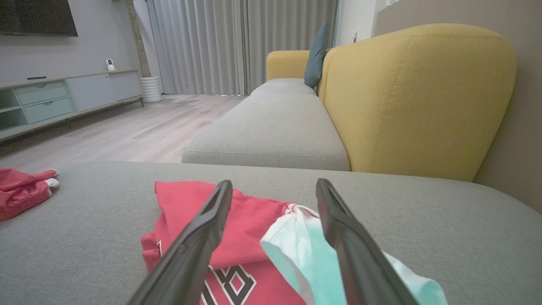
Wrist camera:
How far back from the lens is the cloth at [237, 211] (cm)? Leave out the unit.

22.5

Camera-wise, the spot at pixel [323, 88] or the spot at pixel [485, 78], which is closer?

spot at pixel [485, 78]

Tell me if the spot at pixel [226, 58] is nearer to the camera than 500 cm. Reply YES or NO.

YES

